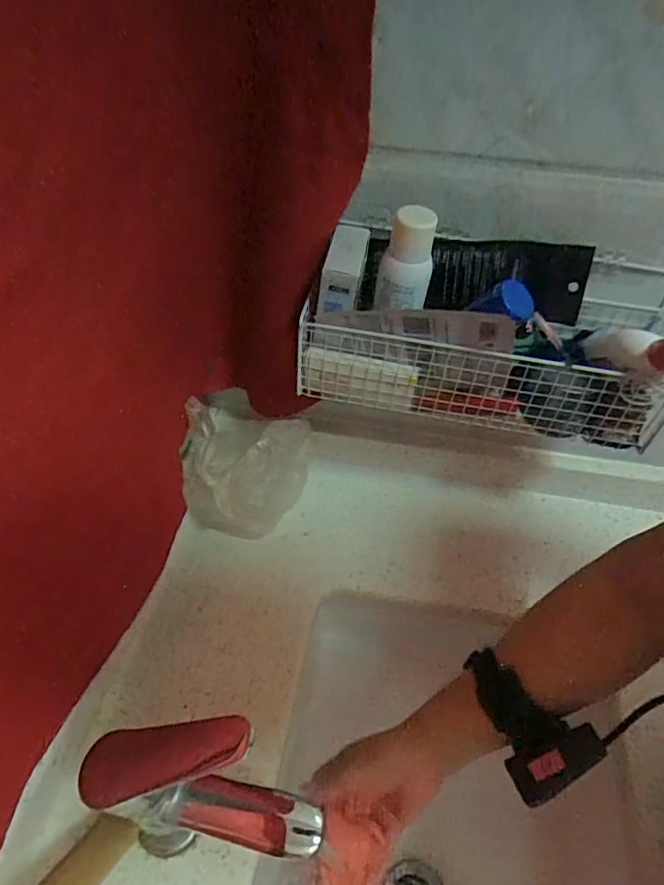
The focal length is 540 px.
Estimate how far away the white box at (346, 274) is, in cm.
46.8
